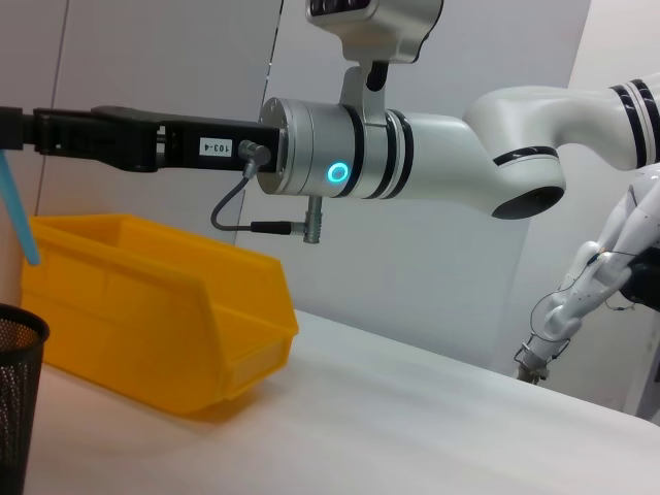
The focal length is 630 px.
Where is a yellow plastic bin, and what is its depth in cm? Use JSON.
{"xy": [175, 319], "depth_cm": 47.9}
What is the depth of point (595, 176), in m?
2.376
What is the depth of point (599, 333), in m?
2.357
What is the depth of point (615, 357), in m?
2.335
